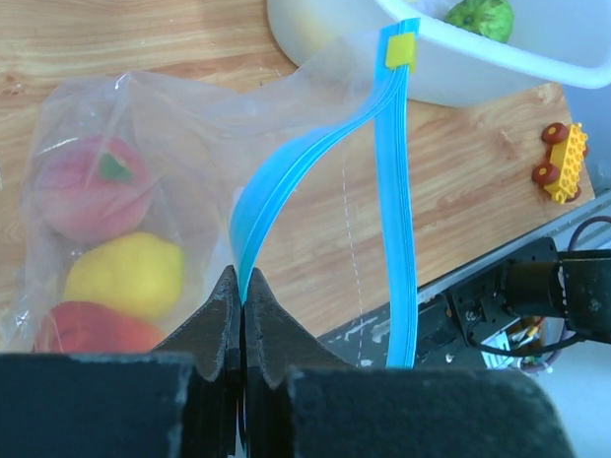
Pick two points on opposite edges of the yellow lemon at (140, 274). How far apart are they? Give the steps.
True span ≈ 7.1 cm
Edge pixels: (78, 259), (182, 284)
Span in pixels = √((182 - 78)² + (284 - 259)²) = 107 px
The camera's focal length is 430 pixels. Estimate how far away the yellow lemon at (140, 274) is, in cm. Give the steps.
Depth = focal length × true span / span in pixels = 430 × 7.1 / 107 = 28.5 cm
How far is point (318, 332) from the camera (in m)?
0.398
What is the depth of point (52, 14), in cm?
33.0
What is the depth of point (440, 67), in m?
0.349
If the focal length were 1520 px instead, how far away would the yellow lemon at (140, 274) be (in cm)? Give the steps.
Depth = focal length × true span / span in pixels = 1520 × 7.1 / 107 = 100.9 cm
